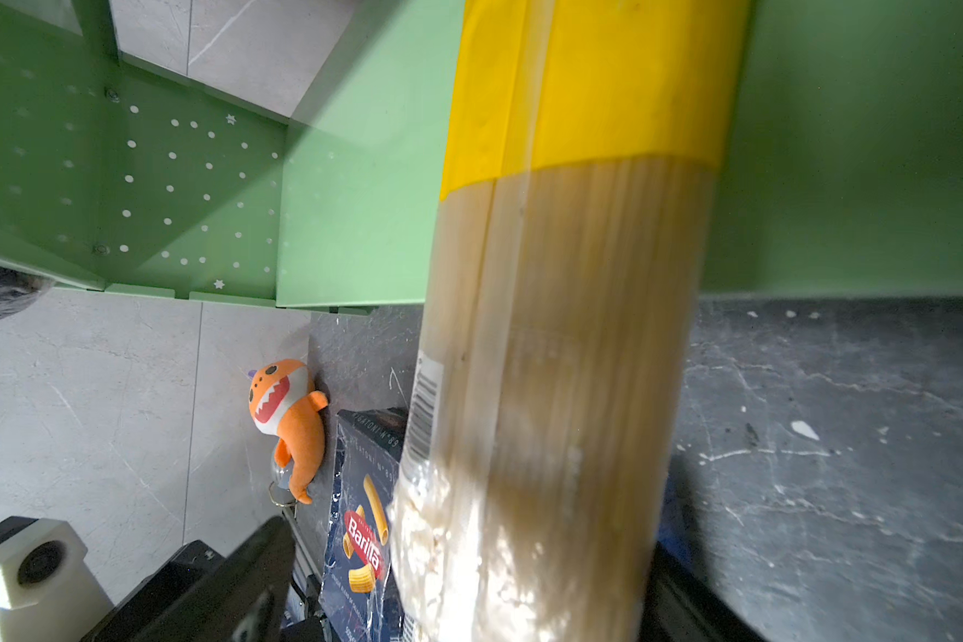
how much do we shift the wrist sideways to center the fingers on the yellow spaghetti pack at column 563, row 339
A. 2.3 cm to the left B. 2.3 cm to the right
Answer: B
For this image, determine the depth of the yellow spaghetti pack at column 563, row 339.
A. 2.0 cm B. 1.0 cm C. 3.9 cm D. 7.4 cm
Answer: D
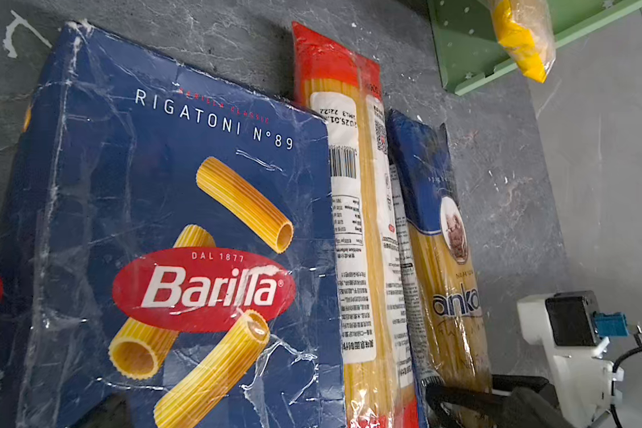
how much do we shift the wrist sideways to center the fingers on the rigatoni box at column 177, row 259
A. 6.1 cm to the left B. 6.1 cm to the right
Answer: A
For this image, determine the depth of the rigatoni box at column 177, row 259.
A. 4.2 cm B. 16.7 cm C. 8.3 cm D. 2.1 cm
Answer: B
